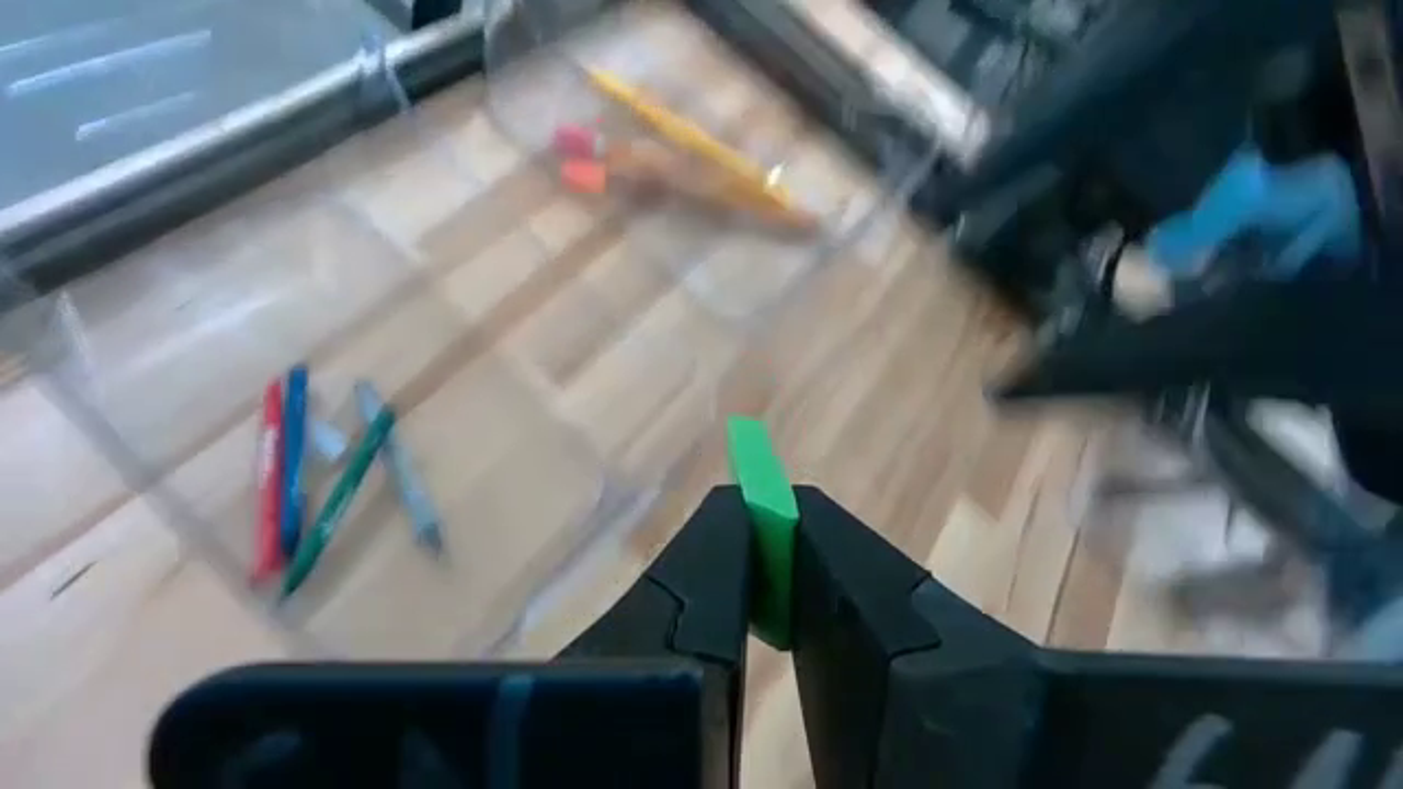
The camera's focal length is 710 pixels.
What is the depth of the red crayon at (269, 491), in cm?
31.6
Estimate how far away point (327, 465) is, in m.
0.314
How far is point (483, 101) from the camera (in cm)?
43.9
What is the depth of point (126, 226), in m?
0.314
